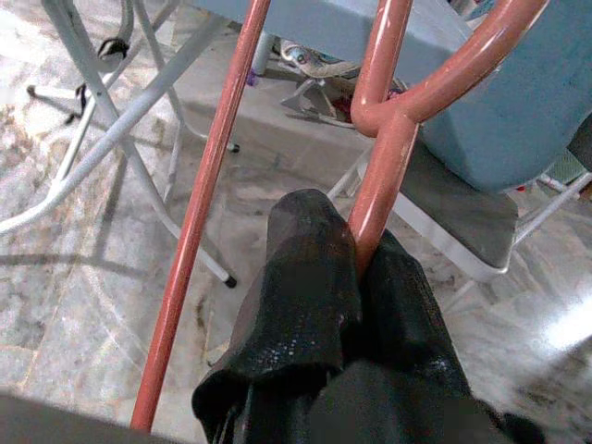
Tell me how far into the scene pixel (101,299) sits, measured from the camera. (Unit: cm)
82.6 centimetres
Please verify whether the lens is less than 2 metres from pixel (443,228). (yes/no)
yes
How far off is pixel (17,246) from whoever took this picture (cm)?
84.1 centimetres
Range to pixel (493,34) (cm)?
6.0 centimetres
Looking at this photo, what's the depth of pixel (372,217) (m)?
0.071 metres
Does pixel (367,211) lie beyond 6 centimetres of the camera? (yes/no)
yes
